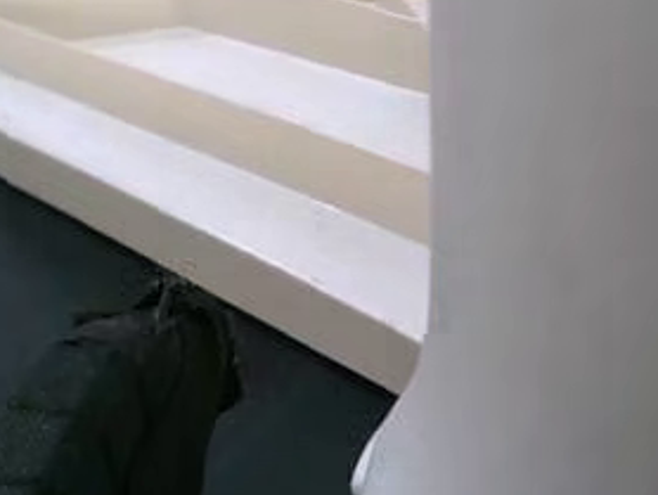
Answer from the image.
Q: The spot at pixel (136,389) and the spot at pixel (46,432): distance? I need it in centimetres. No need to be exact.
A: 1 centimetre
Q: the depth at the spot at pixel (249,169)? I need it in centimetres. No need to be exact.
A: 32 centimetres
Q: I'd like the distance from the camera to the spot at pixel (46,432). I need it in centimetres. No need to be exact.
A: 7 centimetres
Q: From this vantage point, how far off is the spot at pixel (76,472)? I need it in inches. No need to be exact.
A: 3 inches
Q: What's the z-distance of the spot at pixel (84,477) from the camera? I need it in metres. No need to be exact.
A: 0.07 metres
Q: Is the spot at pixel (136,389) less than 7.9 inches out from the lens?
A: yes
